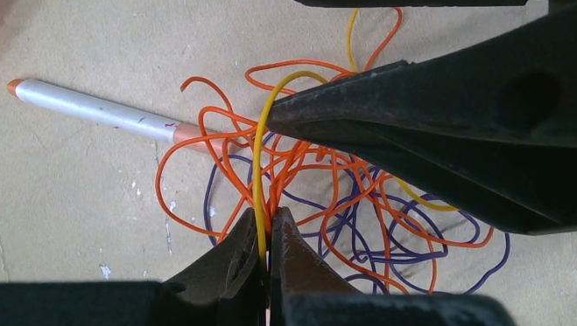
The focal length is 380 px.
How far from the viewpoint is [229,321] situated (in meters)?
0.05

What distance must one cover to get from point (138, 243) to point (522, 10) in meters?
0.24

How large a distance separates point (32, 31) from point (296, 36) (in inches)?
5.67

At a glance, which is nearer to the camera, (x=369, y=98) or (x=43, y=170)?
(x=369, y=98)

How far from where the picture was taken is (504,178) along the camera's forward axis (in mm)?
83

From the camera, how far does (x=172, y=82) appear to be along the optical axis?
20.3 cm

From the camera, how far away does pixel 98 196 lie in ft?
0.69

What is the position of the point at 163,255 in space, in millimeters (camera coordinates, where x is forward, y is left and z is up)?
(215, 71, -53)

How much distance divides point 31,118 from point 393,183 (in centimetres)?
20.3

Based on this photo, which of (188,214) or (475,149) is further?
(188,214)

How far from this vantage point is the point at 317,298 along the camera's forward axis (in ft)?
0.11

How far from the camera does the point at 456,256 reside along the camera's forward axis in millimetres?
210

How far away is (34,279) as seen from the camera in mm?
219

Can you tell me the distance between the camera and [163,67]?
7.95 inches

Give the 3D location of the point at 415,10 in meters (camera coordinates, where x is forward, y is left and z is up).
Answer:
(0.194, -0.067, 0.080)

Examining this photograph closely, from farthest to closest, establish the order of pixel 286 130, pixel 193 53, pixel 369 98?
pixel 193 53, pixel 286 130, pixel 369 98

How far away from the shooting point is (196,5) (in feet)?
0.65

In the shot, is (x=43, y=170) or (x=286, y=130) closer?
(x=286, y=130)

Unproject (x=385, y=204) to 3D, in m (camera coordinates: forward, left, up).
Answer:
(0.205, -0.053, -0.023)

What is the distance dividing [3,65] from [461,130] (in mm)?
240

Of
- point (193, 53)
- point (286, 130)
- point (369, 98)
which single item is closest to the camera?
point (369, 98)

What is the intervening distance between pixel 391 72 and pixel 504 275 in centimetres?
18.8

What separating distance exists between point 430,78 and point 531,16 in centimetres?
17.5
